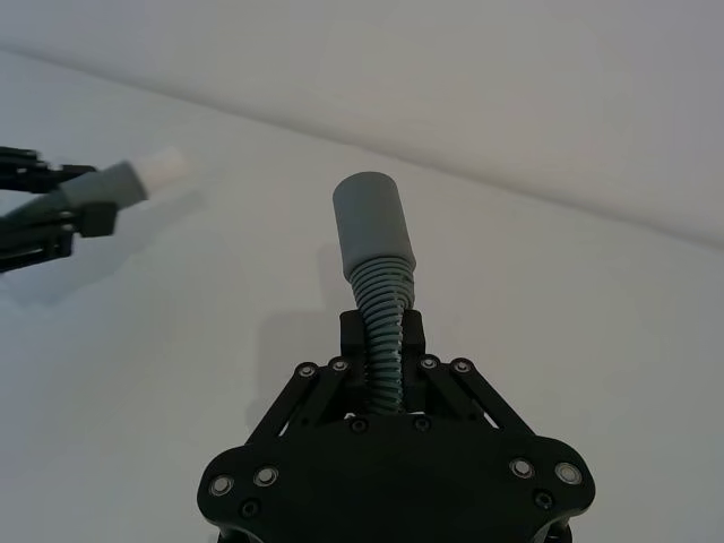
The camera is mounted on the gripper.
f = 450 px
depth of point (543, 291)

0.304 metres

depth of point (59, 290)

0.294 metres

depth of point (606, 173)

0.403 metres

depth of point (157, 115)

0.479 metres

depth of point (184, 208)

0.351 metres

